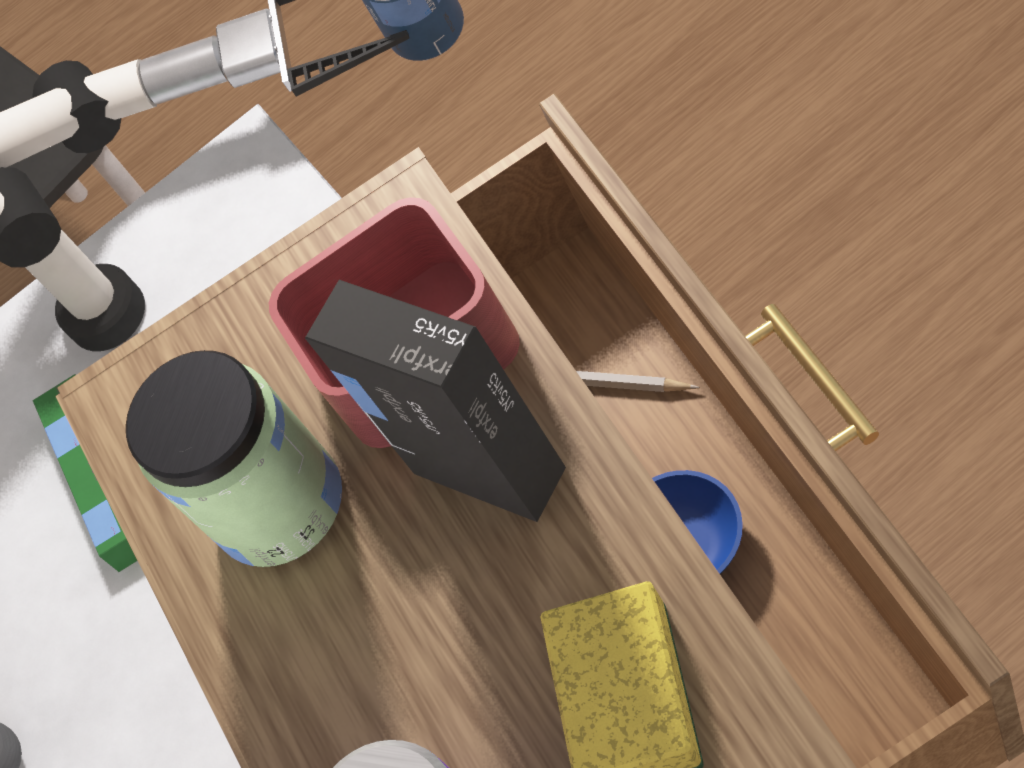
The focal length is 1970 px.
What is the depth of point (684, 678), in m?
1.017
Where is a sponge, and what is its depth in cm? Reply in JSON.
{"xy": [620, 682], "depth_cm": 99.0}
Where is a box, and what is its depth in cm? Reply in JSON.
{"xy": [437, 398], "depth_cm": 96.2}
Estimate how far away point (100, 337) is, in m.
1.770
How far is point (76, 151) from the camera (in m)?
1.787
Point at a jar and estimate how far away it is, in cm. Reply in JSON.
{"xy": [233, 458], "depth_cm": 101.9}
